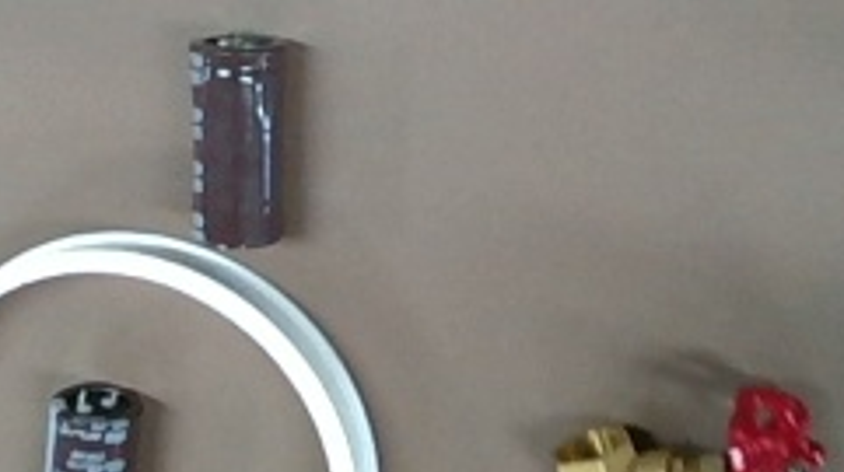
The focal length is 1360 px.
What sign is the dark cylindrical capacitor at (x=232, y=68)'s horizontal offset from centre if leftward counts as positive, negative or positive?
positive
Say the dark cylindrical capacitor is blown rightward. Does it drift toward the middle or the edge of the image?
the middle
